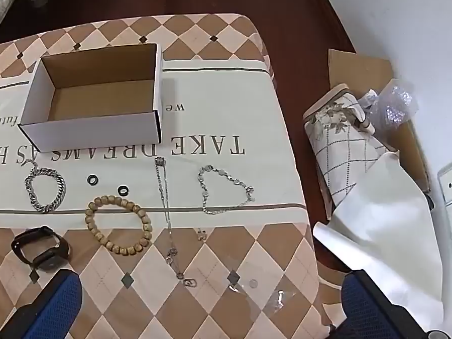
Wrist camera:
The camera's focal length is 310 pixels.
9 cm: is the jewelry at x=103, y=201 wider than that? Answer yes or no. No
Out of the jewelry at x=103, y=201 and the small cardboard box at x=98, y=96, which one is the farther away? The small cardboard box
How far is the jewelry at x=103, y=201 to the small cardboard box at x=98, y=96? 16.9 cm
